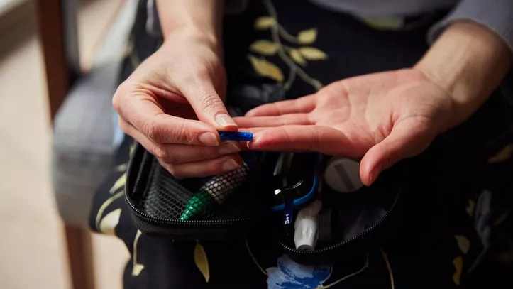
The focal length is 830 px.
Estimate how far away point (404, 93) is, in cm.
72.4
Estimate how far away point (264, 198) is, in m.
0.67
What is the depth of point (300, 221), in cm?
65.3
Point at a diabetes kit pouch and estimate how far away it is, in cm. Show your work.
Location: (255, 204)
Edges: (127, 195), (397, 212)
Span in pixels = √((397 − 127)² + (212 − 195)²) = 271 px
Physical span ≈ 21.5 cm
Depth = focal length × physical span / span in pixels = 830 × 21.5 / 271 = 65.8 cm
